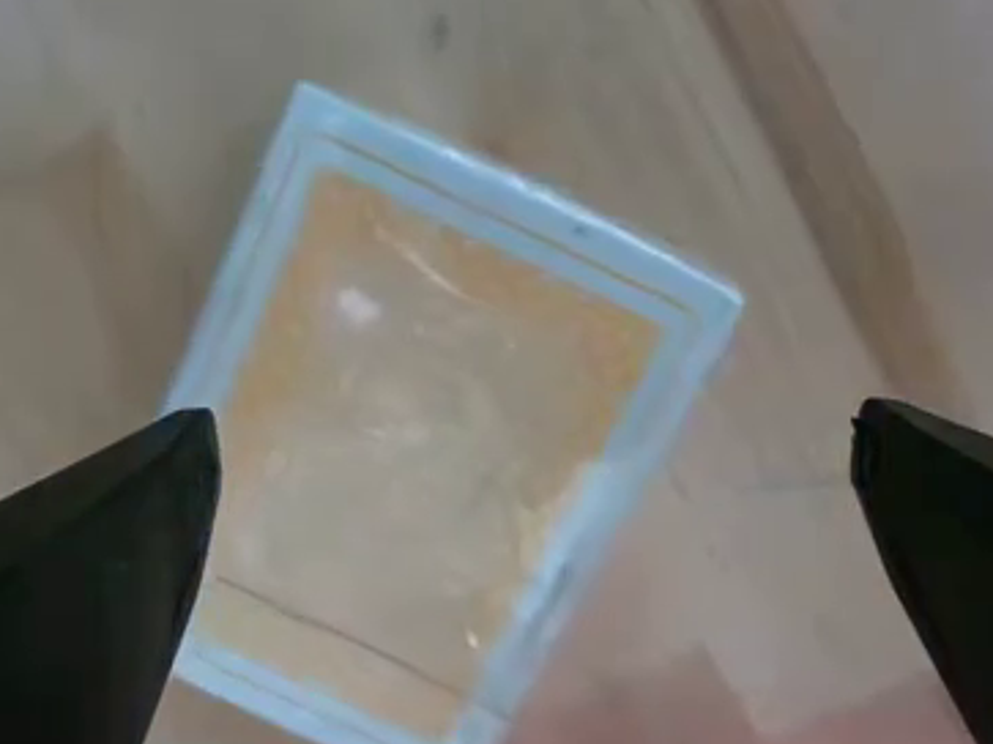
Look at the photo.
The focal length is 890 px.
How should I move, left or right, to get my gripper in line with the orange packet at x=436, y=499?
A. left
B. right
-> A
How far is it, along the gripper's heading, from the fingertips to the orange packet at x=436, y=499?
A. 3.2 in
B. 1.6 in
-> B
